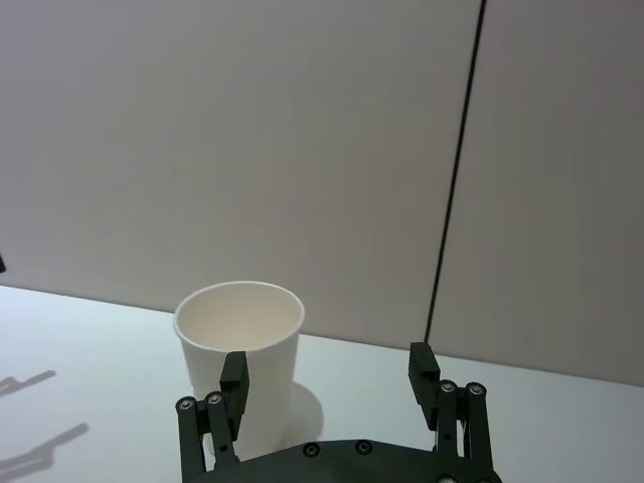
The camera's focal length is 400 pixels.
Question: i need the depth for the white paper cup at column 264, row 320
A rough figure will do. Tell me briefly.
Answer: I'd say 32 cm.

